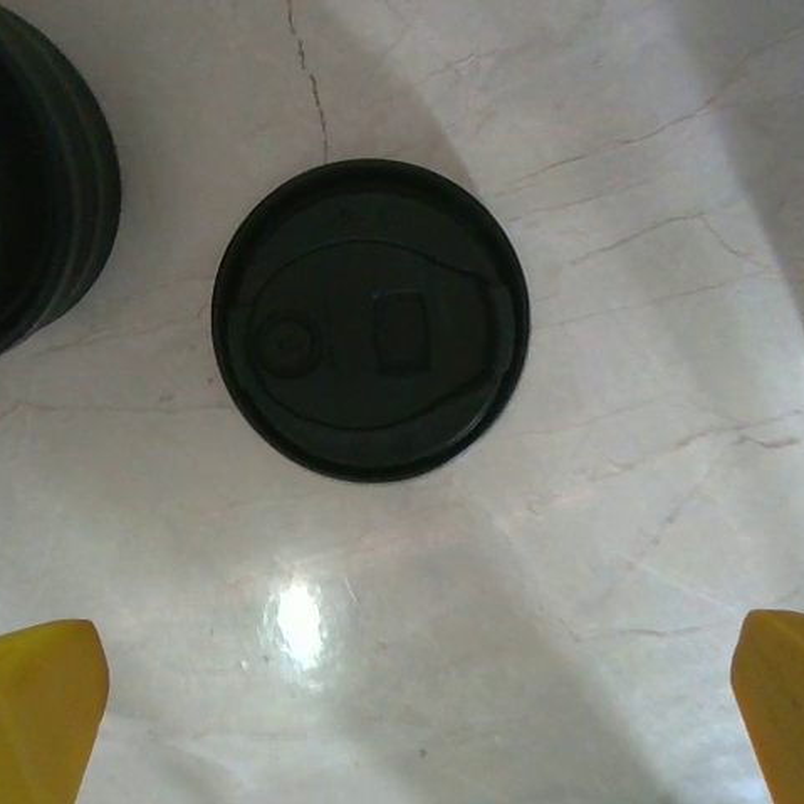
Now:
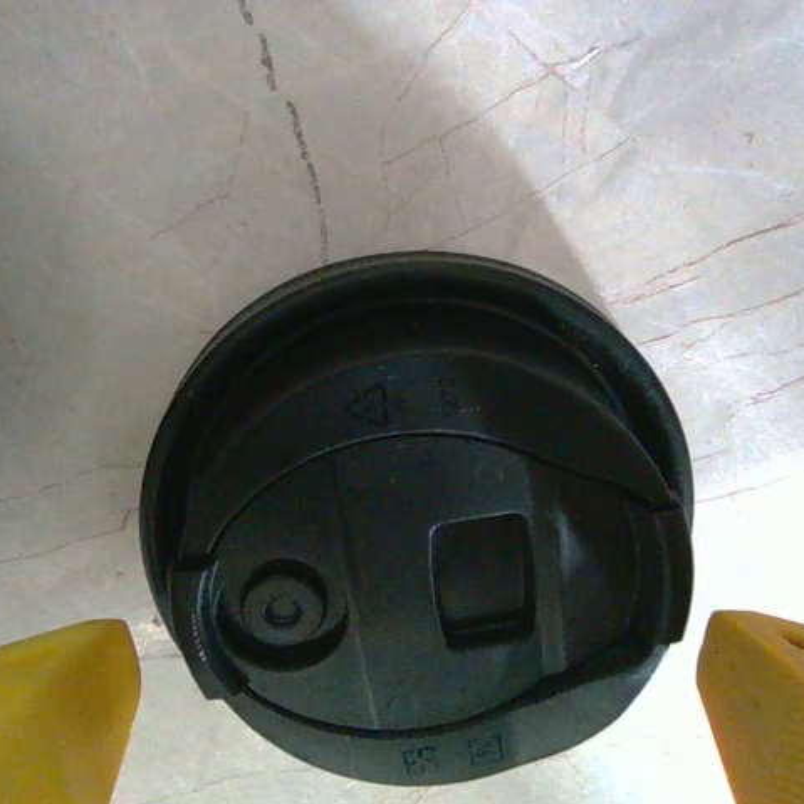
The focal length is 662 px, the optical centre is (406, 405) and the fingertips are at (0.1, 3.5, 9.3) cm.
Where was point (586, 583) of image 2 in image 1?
[457, 340]
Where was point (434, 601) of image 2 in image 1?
[372, 342]
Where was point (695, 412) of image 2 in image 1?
[536, 266]
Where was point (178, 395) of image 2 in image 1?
[239, 229]
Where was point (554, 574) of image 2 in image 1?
[440, 333]
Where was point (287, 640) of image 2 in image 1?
[290, 362]
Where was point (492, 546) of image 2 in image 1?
[406, 313]
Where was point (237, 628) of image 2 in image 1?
[263, 353]
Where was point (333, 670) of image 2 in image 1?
[315, 381]
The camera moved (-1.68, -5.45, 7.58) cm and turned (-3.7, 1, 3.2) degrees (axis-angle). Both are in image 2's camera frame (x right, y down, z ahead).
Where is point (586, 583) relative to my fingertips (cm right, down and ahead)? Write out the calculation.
In image 1: (457, 340)
Lens distortion: small
Without the rotation = (457, 340) rotated by (3.7, -1, -3.2) degrees = (441, 294)
Parallax in y = 294 - 583 = -289 px
Pixels from centre = 294 - 405 = -111 px
Depth = (focal length * move down - pixels from centre * move ahead) / parallax = (662 * (-5.45) - (-111) * 7.58) / (-289) = (-3607.9 - (-841.38)) / (-289) = -2766.52 / (-289) = 9.6 cm
Right of the camera = (x - centre x) * depth / focal length = (586 - 406) * 9.6 / 662 = 2.6 cm
Down from the camera = (y - centre y) * depth / focal length = (583 - 405) * 9.6 / 662 = 2.6 cm
Offset = (right, down, depth) - fingertips = (2.6, 2.6, 9.6) - (0.1, 3.5, 9.3) = (2.5, -0.9, 0.3) cm
If I closed now, would that point be between the fingertips? maybe
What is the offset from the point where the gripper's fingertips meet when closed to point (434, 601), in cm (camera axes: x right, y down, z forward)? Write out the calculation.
In image 1: (372, 342)
Lens distortion: small
Without the rotation = (372, 342) rotated by (3.7, -1, -3.2) degrees = (355, 301)
Parallax in y = 301 - 601 = -300 px
Pixels from centre = 301 - 405 = -104 px
Depth = (focal length * move down - pixels from centre * move ahead) / parallax = (662 * (-5.45) - (-104) * 7.58) / (-300) = (-3607.9 - (-788.32)) / (-300) = -2819.58 / (-300) = 9.4 cm
Right of the camera = (x - centre x) * depth / focal length = (434 - 406) * 9.4 / 662 = 0.4 cm
Down from the camera = (y - centre y) * depth / focal length = (601 - 405) * 9.4 / 662 = 2.8 cm
Offset = (right, down, depth) - fingertips = (0.4, 2.8, 9.4) - (0.1, 3.5, 9.3) = (0.3, -0.7, 0.1) cm
If I closed now, would that point be between the fingertips? yes
